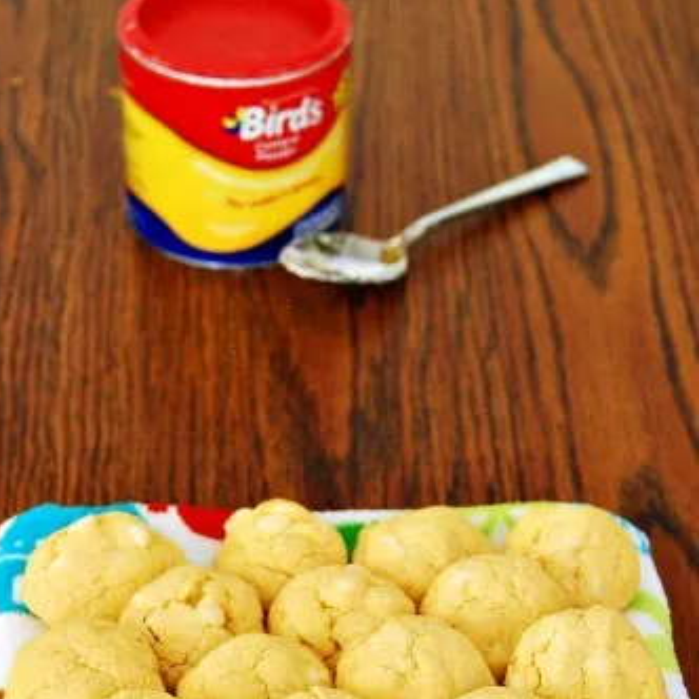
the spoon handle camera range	77cm.
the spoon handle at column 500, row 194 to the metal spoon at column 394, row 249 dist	5cm.
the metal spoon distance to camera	74cm.
